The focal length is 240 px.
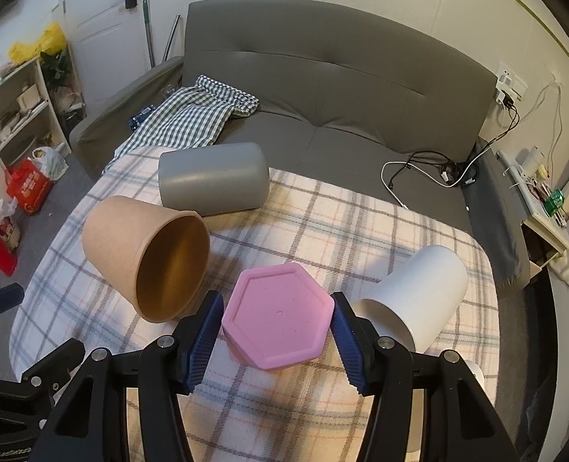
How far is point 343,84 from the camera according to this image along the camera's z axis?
641 mm

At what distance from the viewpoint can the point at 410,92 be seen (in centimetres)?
58.2

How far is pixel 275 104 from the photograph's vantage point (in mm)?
749

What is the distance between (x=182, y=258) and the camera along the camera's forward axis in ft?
0.645

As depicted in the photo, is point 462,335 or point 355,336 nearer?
point 355,336

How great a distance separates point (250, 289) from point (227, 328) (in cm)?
2.1

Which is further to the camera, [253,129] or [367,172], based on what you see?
[253,129]

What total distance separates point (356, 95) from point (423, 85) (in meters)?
0.236

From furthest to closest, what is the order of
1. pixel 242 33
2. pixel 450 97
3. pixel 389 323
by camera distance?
pixel 242 33 > pixel 450 97 > pixel 389 323

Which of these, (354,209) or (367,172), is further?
(367,172)

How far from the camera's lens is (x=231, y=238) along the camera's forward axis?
0.230 meters

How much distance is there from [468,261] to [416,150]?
23.70 inches

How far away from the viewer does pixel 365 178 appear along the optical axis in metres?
0.616

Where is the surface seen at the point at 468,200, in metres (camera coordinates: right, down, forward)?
(0.634, -0.107, 0.627)

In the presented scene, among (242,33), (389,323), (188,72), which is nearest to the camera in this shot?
(389,323)

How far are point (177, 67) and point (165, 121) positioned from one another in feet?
1.149

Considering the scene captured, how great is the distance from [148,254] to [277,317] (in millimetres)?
165

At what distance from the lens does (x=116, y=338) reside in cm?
15.4

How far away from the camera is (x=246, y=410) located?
0.460ft

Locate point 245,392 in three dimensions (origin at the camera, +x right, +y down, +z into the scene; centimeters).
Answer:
(-2.9, 12.4, 15.0)

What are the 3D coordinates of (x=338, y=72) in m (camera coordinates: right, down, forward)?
(0.178, -0.504, 0.618)

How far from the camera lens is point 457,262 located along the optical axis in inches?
6.42

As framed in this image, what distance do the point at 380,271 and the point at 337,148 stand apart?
0.547 meters
